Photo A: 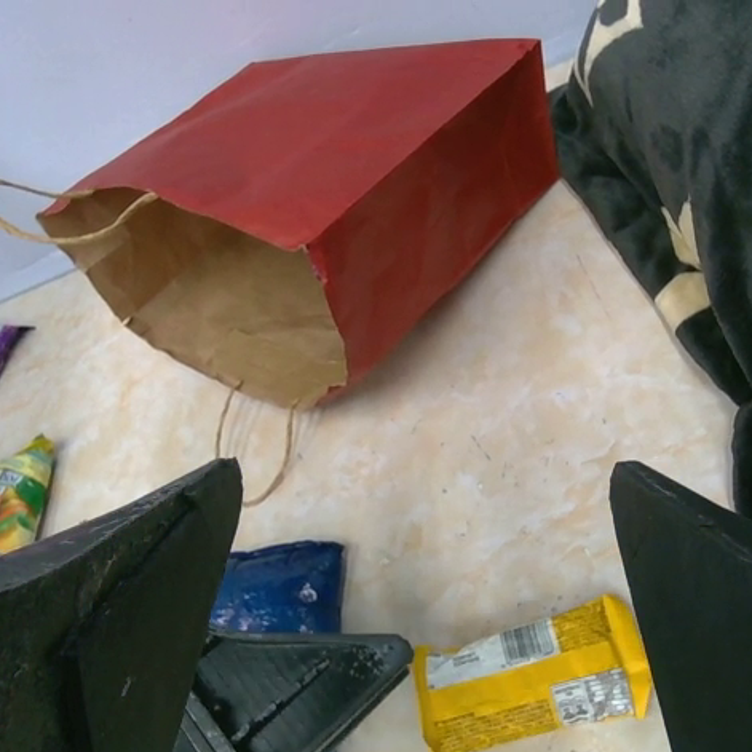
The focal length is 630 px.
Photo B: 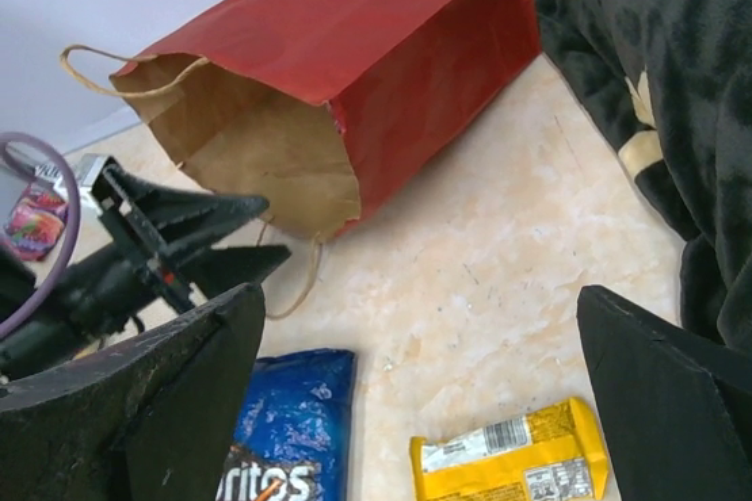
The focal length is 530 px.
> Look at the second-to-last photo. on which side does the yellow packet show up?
Right.
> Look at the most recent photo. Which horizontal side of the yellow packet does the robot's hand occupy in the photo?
Left.
